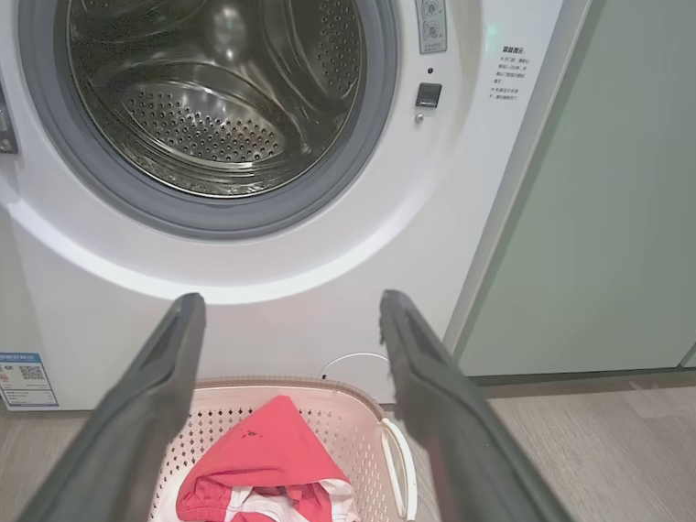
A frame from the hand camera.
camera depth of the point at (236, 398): 56.1cm
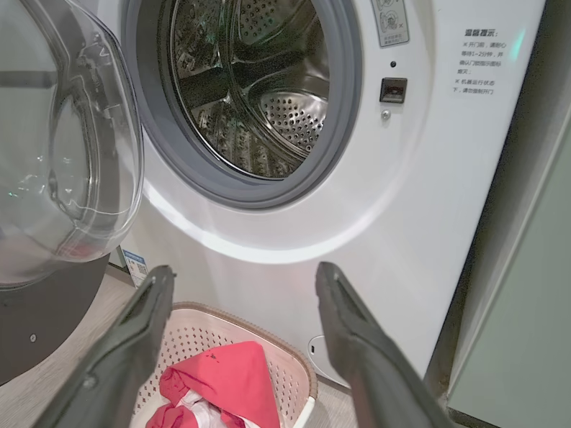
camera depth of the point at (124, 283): 84.8cm
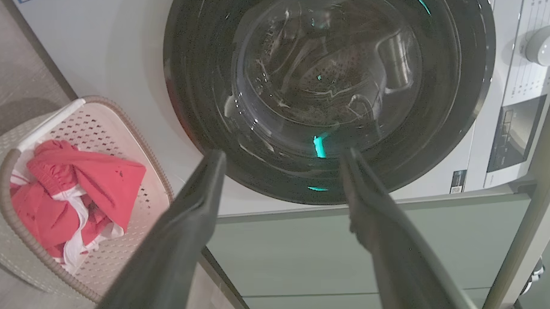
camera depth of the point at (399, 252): 7.2cm
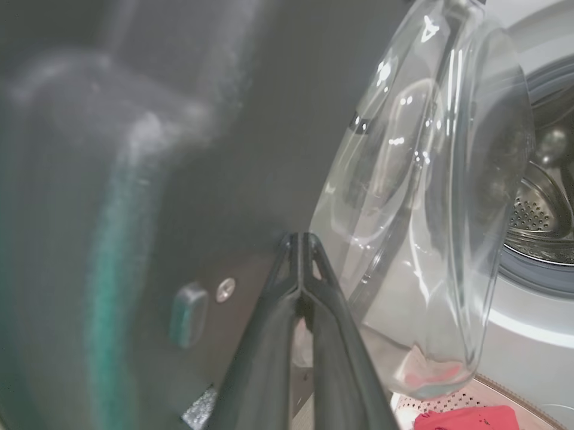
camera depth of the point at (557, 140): 58.4cm
